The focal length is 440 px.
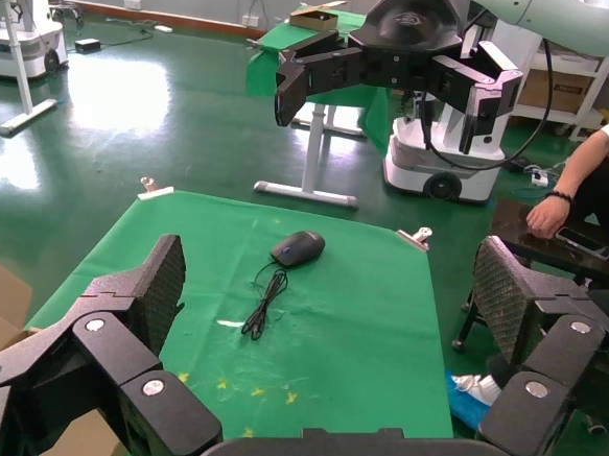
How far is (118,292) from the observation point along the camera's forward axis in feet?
0.386

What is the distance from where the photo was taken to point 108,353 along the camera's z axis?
0.092 m

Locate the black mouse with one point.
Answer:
(297, 246)

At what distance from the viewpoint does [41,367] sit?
0.095 metres

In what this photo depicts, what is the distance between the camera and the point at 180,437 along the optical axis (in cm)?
7.4

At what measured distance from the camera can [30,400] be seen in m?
0.092
